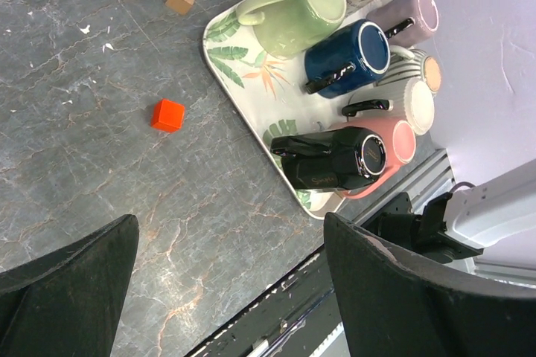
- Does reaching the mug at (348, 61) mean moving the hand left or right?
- Right
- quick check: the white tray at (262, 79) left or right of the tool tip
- Right
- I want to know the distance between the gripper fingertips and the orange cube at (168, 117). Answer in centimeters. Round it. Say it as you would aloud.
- Twenty-one centimetres
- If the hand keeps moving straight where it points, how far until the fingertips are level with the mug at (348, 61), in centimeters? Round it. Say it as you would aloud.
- Thirty centimetres
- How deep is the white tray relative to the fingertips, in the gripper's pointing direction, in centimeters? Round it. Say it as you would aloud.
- Twenty-nine centimetres
